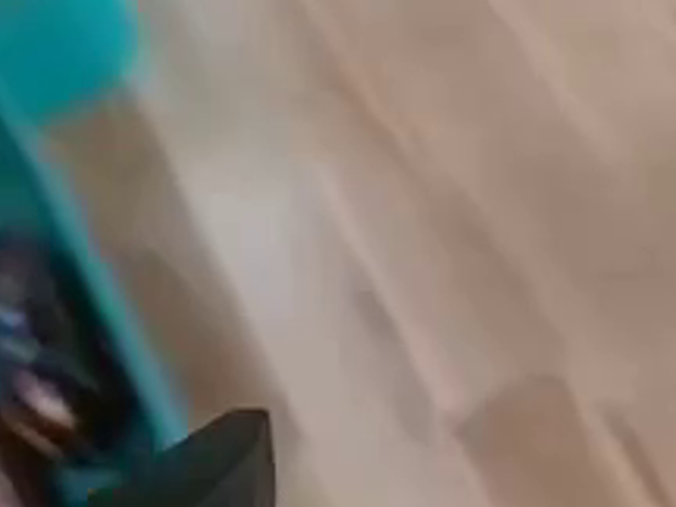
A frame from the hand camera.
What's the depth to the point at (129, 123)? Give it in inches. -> 15.7
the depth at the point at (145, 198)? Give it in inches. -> 15.1
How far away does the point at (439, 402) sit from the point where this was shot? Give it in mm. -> 330
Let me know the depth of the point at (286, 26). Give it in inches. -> 15.7
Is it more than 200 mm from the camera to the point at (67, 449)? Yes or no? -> Yes.
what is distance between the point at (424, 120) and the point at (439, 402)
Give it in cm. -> 10.5
